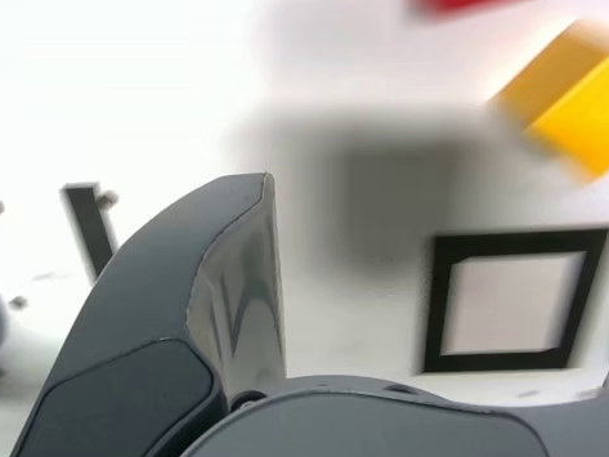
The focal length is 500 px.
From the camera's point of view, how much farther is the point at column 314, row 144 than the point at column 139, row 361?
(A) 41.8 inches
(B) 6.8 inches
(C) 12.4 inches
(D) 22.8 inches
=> B
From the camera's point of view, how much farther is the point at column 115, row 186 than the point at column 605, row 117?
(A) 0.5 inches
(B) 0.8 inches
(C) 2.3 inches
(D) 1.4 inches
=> C
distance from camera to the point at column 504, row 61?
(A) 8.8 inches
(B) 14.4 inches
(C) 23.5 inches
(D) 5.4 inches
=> A
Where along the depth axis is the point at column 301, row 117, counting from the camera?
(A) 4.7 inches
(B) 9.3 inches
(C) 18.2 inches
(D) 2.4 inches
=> B
